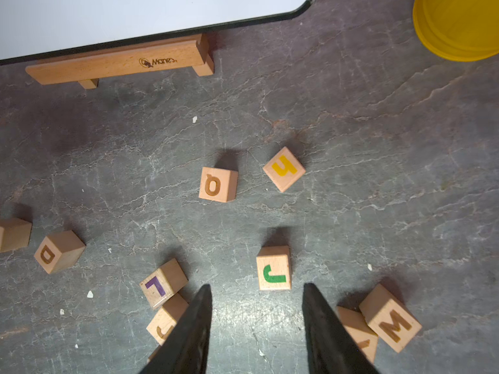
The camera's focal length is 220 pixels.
Question: which direction does the wooden stand at (184, 52) need to be dragged to reach the light-wood letter block at (387, 316), right or left?
(a) right (b) left
Answer: (a) right

Question: Moving the whiteboard at (15, 22) horizontally to reach the yellow pail at (470, 19): right or left?
(a) right (b) left
Answer: (a) right

Question: If the robot picked up the wooden stand at (184, 52) and carried it over to the light-wood letter block at (387, 316), would it move up or down in the image?
(a) down (b) up
Answer: (a) down

Question: On the screen, to get to the yellow pail at (470, 19), which vertical direction does the light-wood letter block at (387, 316) need to take?
(a) down (b) up
Answer: (b) up

Question: If the robot picked up the light-wood letter block at (387, 316) and carried it over to the whiteboard at (15, 22), would it move up or down in the image?
(a) up (b) down
Answer: (a) up

